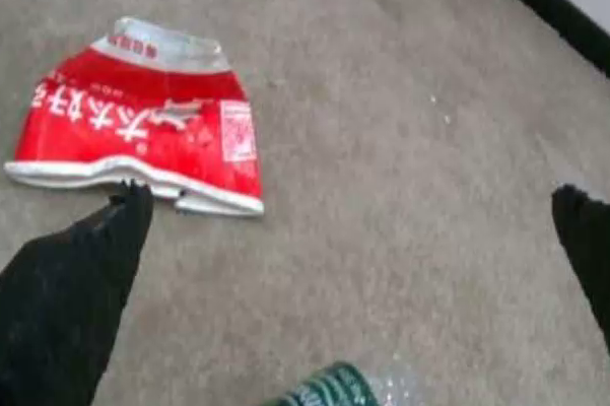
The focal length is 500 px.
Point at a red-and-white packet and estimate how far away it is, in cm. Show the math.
Pixel: (149, 105)
Edge pixels: (33, 93), (253, 130)
Apparent span = √((253 − 33)² + (130 − 93)²) = 223 px
True span ≈ 14.8 cm
Distance = focal length × true span ÷ apparent span = 500 × 14.8 ÷ 223 = 33.2 cm
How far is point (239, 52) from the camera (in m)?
0.478
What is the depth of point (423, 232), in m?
0.433
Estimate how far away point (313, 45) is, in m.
0.541
